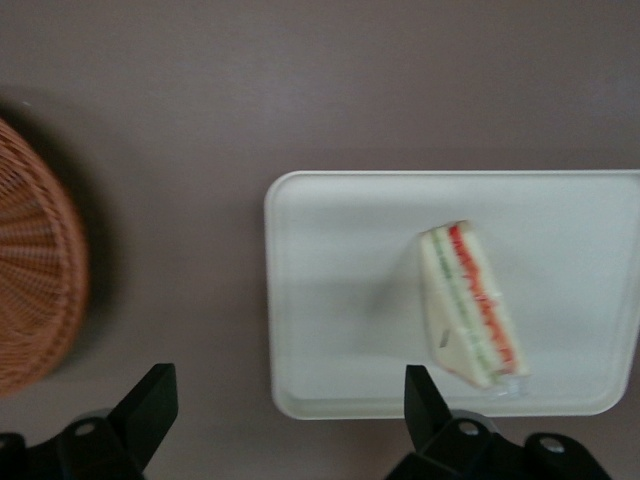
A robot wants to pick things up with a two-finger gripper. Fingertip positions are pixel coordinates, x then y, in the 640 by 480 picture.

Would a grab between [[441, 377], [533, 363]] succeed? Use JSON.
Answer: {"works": true}

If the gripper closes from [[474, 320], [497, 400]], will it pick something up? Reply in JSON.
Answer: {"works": false, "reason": "slips"}

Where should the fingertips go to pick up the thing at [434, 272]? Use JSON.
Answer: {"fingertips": [[439, 373], [533, 349]]}

